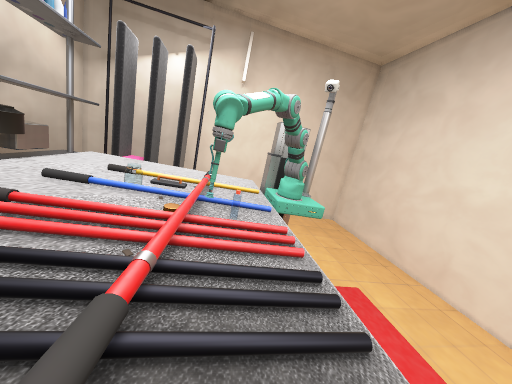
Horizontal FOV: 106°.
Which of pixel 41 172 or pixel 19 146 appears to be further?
pixel 19 146

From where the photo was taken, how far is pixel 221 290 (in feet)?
1.071

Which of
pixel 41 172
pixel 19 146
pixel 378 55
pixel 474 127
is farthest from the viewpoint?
pixel 378 55

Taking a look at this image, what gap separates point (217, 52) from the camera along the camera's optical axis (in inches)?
101.80

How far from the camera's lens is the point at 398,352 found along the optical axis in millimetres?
1099

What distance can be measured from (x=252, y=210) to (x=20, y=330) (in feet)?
2.225

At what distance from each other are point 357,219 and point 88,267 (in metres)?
3.241

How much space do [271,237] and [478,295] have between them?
7.035ft

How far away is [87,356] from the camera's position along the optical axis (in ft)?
0.577

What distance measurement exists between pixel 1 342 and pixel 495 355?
2343mm

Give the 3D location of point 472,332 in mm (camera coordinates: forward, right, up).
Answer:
(1454, 1627, -1056)

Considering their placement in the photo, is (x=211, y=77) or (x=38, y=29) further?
(x=211, y=77)

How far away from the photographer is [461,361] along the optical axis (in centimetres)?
118.4

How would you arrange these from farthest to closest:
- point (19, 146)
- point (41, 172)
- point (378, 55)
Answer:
1. point (378, 55)
2. point (19, 146)
3. point (41, 172)

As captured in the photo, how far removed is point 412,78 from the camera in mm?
2460

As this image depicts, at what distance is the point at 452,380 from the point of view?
105.4 cm

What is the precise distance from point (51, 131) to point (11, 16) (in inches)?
37.80

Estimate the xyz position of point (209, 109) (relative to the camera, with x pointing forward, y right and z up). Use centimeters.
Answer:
(274.8, -66.1, 117.2)

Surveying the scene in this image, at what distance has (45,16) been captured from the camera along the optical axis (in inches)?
53.08

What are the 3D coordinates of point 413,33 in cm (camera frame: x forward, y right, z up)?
(221.0, 179.9, 181.1)

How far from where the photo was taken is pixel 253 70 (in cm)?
271.5

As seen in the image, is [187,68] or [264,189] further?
[187,68]

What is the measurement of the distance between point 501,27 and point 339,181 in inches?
87.66
